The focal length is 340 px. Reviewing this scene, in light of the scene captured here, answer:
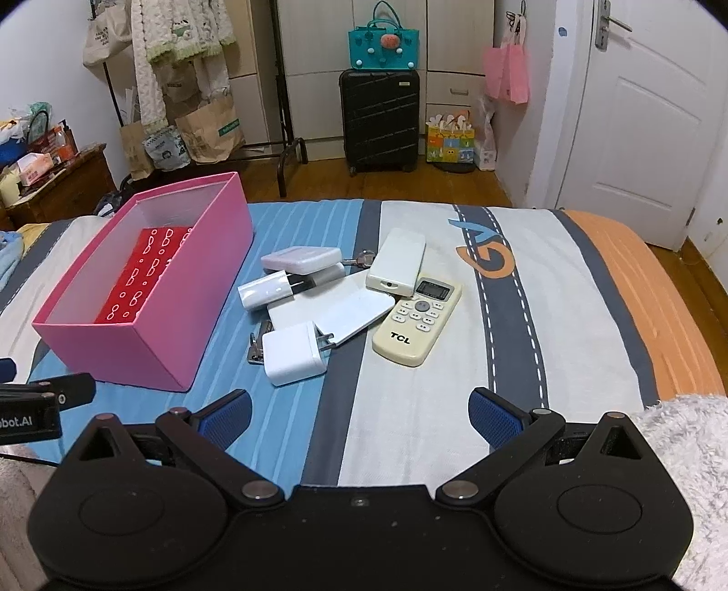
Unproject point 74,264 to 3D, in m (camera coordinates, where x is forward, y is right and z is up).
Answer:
(0.328, -0.386, 0.069)

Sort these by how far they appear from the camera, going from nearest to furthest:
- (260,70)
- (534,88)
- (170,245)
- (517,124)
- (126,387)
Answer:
(126,387), (170,245), (534,88), (517,124), (260,70)

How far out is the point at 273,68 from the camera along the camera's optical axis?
1.437 metres

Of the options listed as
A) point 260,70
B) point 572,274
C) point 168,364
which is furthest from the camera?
point 260,70

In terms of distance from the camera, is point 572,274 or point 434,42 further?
point 434,42

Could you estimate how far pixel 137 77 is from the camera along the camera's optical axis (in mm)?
866

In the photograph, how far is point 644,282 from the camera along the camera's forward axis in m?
0.377

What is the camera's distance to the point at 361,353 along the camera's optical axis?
0.335 metres

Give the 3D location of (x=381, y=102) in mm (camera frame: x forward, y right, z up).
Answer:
(1305, 83, 959)

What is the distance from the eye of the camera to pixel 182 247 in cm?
30.2

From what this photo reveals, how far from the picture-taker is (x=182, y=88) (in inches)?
51.96

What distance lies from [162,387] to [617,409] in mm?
465

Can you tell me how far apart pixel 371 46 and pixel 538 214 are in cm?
118.7

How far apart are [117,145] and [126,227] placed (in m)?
1.547

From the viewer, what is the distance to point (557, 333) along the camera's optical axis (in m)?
0.332

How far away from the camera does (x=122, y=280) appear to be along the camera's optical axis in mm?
417

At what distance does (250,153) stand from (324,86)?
0.572m

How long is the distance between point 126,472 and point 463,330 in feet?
1.072

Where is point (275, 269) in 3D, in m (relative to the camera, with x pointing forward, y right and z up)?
(0.400, -0.106, 0.057)

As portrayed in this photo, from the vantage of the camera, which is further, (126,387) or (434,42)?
(434,42)

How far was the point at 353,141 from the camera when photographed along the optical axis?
1.456 m

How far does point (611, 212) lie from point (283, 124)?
174.8cm

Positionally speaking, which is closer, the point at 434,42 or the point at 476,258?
the point at 476,258
